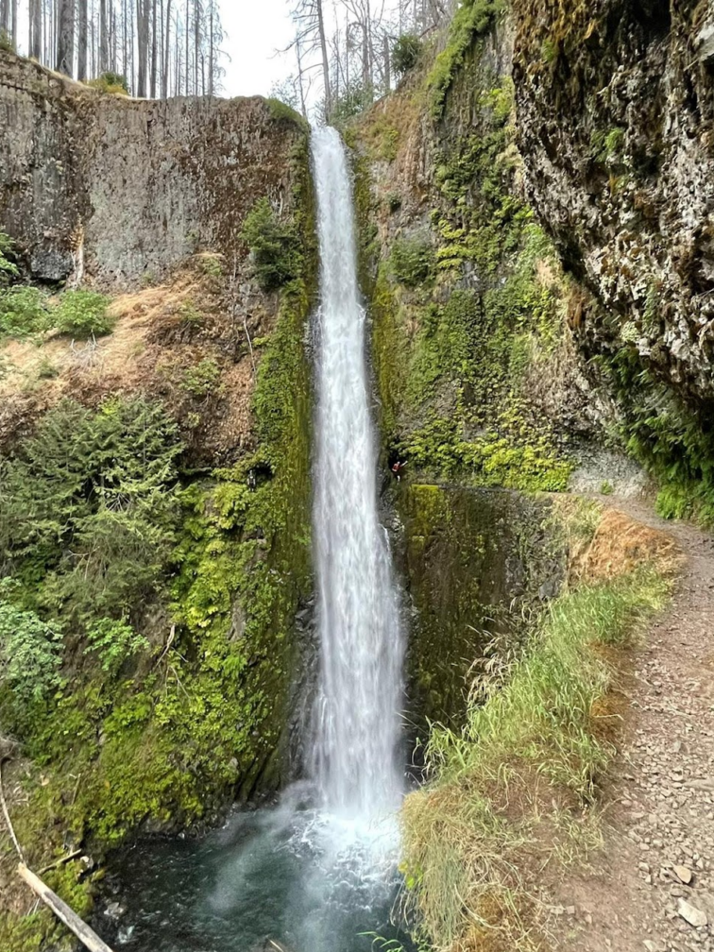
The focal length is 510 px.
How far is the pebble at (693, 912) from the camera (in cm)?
210.7
